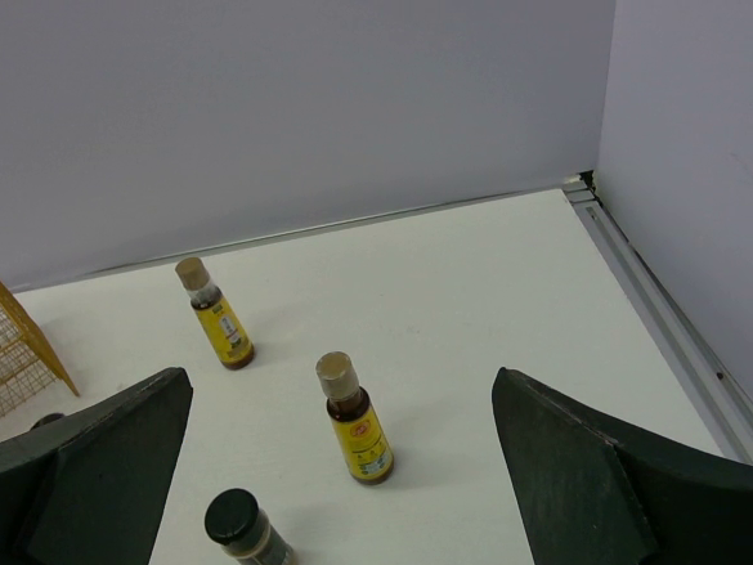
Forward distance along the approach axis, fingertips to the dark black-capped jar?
Approx. 36 millimetres.
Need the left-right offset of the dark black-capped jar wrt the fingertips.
Something like 71 millimetres left.
